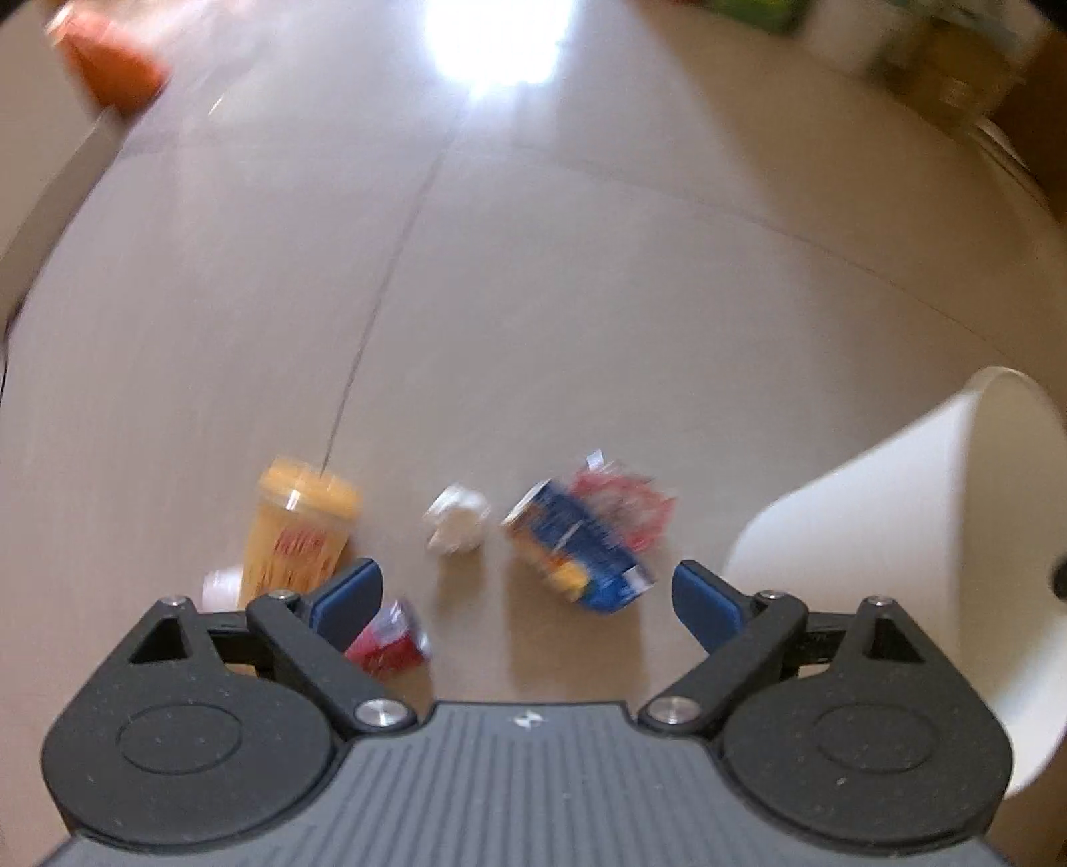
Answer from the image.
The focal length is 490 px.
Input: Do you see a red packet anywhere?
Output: Yes
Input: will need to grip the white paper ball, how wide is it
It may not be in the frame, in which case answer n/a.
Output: roughly 49 mm
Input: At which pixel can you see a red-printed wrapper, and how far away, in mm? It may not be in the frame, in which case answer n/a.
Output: <627, 506>, 405 mm
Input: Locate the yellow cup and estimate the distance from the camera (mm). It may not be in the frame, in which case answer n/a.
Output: <300, 533>, 281 mm
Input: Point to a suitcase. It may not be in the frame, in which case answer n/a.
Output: n/a
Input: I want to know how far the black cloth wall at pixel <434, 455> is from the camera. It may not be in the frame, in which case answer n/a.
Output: n/a
